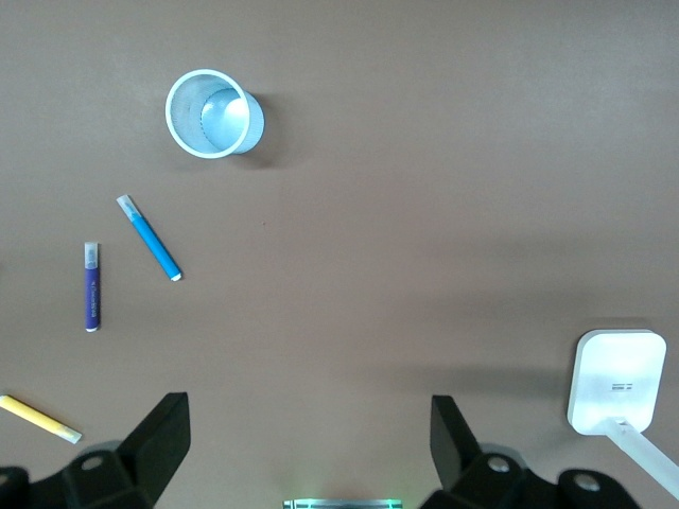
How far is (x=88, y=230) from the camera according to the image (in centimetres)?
55.8

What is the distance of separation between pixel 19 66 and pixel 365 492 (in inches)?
30.54

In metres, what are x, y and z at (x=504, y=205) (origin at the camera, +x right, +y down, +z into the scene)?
(0.216, -0.068, 0.545)

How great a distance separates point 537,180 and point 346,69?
0.937 feet

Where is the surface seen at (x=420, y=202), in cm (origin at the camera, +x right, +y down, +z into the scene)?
(10.4, -7.2, 54.5)

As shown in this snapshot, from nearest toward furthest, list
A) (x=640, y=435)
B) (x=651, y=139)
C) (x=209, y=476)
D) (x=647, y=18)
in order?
(x=647, y=18) < (x=651, y=139) < (x=640, y=435) < (x=209, y=476)

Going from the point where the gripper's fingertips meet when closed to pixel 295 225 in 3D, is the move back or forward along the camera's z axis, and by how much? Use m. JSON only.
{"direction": "forward", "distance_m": 0.391}

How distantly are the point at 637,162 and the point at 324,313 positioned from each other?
46.1 centimetres

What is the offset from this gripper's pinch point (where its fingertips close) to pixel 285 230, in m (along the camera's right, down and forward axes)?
(-0.065, -0.094, 0.392)

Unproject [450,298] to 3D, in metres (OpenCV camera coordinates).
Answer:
(0.152, 0.060, 0.578)

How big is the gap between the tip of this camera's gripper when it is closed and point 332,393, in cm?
47.6

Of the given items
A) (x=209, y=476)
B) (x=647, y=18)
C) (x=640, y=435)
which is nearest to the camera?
(x=647, y=18)

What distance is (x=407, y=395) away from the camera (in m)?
0.616

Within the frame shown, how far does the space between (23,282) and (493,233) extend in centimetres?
66.1

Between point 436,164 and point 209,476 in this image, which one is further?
point 209,476

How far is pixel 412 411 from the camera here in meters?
0.622

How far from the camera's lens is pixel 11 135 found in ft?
1.734

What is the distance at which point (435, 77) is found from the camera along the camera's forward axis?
507 mm

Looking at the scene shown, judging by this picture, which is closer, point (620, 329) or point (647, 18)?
point (647, 18)

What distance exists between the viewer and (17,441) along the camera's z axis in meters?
0.641

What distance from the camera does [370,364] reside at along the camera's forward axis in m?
0.603

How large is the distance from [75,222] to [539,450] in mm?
763

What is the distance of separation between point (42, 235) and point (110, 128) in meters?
0.181

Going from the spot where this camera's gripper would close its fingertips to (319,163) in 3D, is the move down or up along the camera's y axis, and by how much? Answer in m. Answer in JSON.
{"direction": "up", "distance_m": 0.180}

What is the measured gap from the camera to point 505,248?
22.02 inches

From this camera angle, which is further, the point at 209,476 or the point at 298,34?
the point at 209,476

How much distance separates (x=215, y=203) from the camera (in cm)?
54.8
